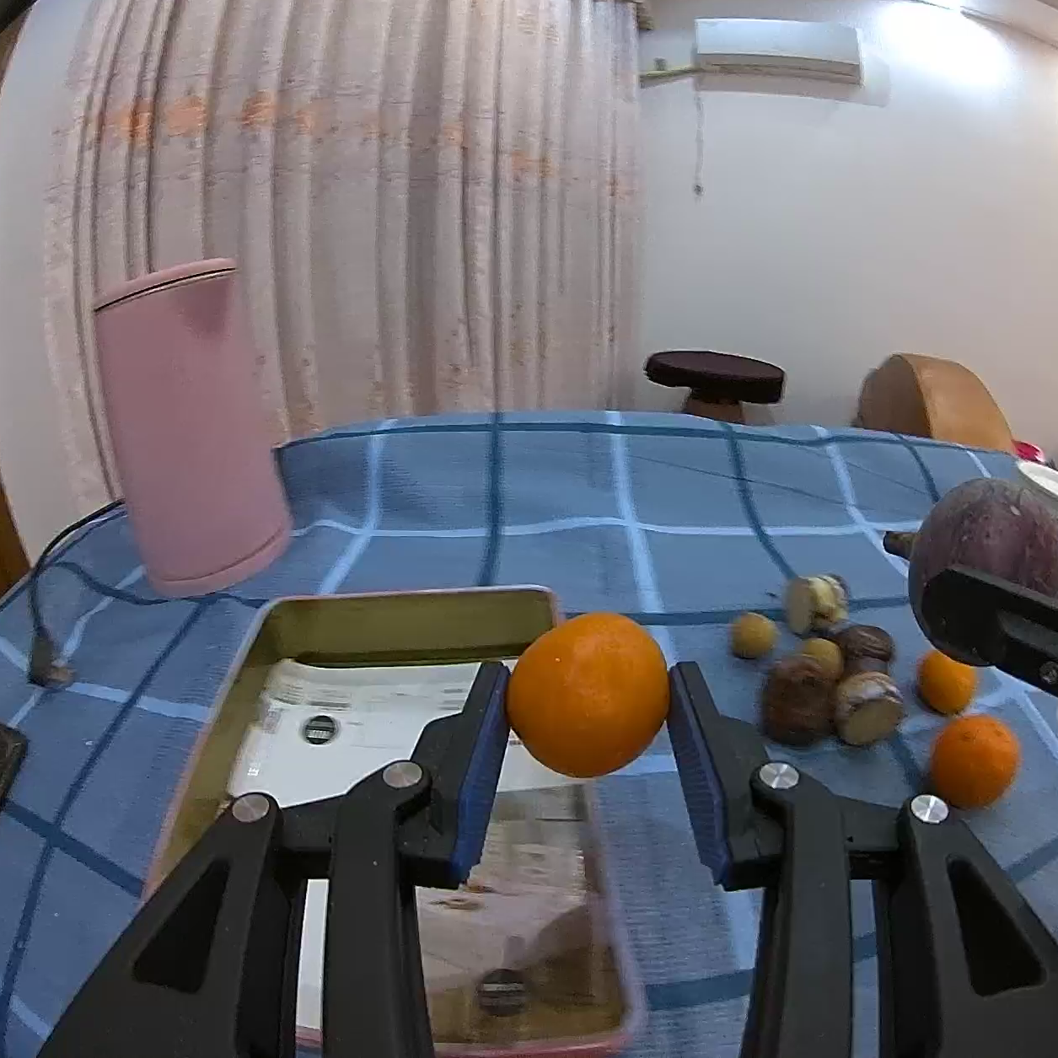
Operator: If you stood behind the camera looking the way it points, which hand would be on the side of the tall pink container at (206, 504): left or right?
Robot: left
Operator: For the longest reach from an image edge to the tall pink container at (206, 504), should the arm enter from the right or left edge?
Robot: right
